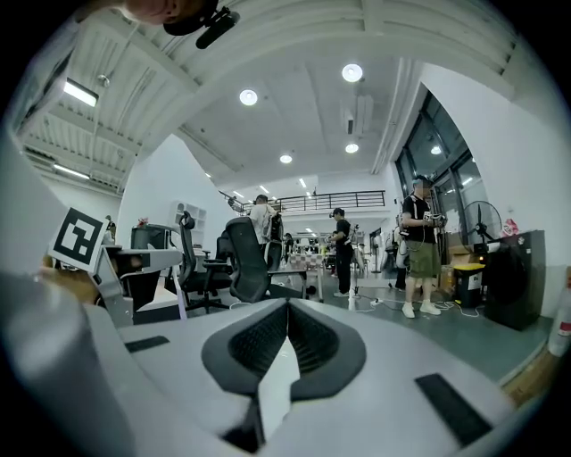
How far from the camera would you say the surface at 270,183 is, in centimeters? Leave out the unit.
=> 727.2
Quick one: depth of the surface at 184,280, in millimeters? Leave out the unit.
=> 1077
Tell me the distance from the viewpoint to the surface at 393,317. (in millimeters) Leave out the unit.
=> 1194
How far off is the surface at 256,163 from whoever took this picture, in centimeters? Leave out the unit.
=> 680.8
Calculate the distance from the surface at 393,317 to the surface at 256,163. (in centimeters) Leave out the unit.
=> 788.3
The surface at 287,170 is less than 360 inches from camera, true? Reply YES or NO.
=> YES
